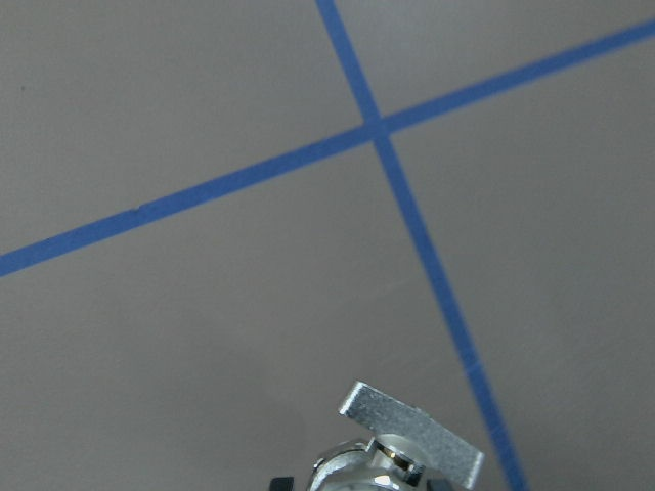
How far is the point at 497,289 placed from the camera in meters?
0.263

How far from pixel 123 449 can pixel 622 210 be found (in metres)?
0.301

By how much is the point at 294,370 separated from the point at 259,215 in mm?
83

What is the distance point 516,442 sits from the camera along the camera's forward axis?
10.07 inches

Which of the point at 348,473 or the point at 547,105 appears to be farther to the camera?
the point at 547,105

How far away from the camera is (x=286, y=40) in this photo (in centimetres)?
26.2

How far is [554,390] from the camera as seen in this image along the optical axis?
0.261 meters

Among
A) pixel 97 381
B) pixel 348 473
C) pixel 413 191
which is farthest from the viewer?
pixel 413 191

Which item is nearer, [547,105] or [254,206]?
[254,206]

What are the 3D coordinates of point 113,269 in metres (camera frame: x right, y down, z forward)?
(-0.108, 0.011, 0.240)

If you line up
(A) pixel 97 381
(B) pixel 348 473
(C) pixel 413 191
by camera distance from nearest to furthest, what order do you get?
(B) pixel 348 473, (A) pixel 97 381, (C) pixel 413 191

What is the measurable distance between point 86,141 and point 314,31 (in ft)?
0.445

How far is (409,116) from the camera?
0.266 m

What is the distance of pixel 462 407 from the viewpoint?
0.834 ft

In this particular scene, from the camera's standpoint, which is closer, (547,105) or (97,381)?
(97,381)

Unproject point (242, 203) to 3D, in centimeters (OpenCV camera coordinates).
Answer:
(-4.5, -2.3, 25.1)

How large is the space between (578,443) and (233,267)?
0.211 m

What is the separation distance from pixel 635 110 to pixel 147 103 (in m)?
0.281

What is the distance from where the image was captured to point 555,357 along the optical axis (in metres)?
0.263

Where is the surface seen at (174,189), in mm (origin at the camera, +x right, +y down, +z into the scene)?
(-80, -30, 247)

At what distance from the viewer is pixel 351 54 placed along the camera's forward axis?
265 mm

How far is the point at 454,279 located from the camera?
26.0cm

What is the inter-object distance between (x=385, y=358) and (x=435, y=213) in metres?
0.084
